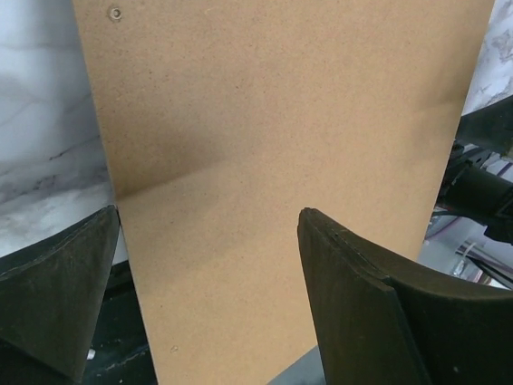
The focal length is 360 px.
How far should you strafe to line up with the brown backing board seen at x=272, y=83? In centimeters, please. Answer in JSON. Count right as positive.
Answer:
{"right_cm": 3.0}
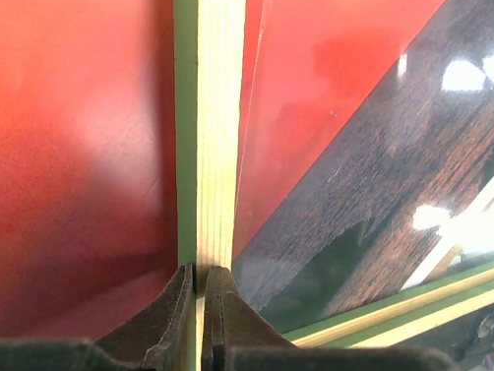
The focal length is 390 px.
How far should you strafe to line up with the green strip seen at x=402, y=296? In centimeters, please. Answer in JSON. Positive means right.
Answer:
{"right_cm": 13.1}
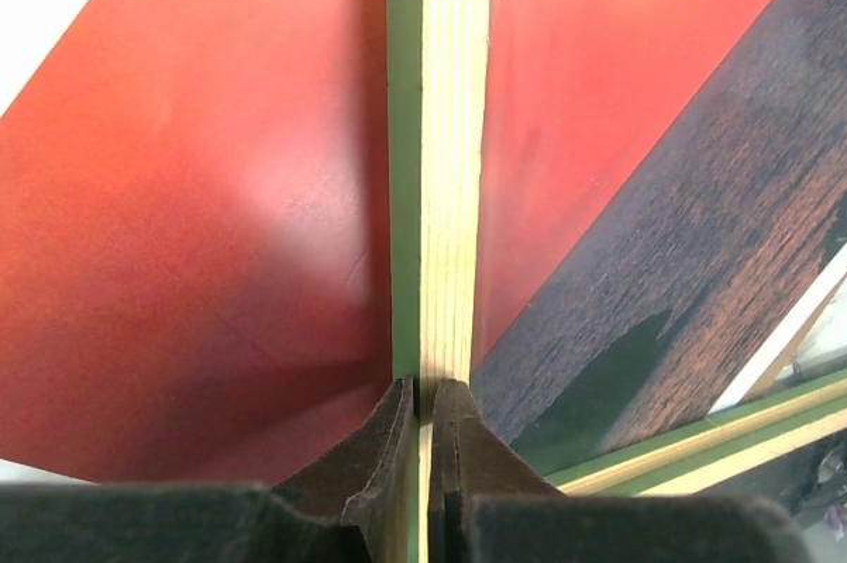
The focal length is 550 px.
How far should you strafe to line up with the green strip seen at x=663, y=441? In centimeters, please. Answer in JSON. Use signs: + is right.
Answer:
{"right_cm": 10.0}
